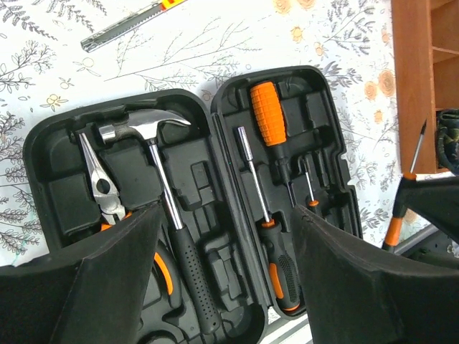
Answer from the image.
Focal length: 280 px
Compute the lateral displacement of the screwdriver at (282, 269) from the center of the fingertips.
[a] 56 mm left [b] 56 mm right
[b]

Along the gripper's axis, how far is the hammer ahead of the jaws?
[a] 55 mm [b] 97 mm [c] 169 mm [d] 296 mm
[b]

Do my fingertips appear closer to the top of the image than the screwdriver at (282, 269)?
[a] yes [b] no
[a]

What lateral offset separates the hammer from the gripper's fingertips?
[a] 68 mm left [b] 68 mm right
[a]

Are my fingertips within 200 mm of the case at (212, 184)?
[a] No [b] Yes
[b]

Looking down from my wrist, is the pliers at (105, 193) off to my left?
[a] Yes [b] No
[a]

